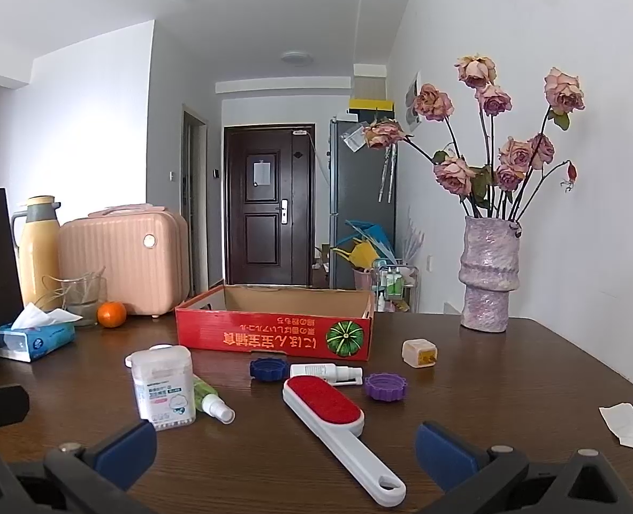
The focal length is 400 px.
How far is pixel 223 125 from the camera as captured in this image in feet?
16.29

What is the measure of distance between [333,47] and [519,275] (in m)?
3.38

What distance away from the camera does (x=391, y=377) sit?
19.53 inches

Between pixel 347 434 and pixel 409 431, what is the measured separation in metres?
0.08

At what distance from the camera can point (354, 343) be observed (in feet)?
1.97

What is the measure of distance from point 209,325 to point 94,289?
0.35 m

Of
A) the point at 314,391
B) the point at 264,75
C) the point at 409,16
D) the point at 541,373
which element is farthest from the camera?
the point at 264,75

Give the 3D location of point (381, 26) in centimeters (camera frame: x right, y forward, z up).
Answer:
(55.6, 289.1, 194.3)

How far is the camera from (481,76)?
0.63 m

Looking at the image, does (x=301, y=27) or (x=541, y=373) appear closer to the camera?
(x=541, y=373)

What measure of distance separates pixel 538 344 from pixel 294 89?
15.159 feet

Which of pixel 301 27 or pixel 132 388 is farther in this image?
pixel 301 27

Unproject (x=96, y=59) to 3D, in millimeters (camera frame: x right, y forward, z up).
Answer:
(-1817, 2772, 1815)

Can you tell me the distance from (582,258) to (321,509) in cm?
75.9

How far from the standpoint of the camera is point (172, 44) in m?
3.16

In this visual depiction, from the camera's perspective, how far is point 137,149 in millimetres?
2859

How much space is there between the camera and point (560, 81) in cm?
54.7

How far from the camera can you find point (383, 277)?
2278mm

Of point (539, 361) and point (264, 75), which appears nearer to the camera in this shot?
point (539, 361)

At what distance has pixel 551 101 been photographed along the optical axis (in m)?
0.58

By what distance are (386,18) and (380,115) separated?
895 millimetres

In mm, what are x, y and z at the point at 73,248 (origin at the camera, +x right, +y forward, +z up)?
(-551, 793, 40)

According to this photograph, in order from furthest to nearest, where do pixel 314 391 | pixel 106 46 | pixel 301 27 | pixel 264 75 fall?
pixel 264 75 > pixel 301 27 > pixel 106 46 > pixel 314 391
